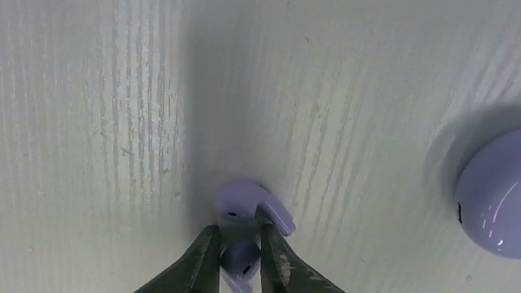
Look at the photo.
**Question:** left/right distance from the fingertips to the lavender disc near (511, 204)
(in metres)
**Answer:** Right 0.088 m.

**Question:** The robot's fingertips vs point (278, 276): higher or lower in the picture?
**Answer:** Higher.

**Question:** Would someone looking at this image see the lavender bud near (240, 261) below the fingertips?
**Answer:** Yes.

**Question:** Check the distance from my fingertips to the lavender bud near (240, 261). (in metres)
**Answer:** 0.012 m.

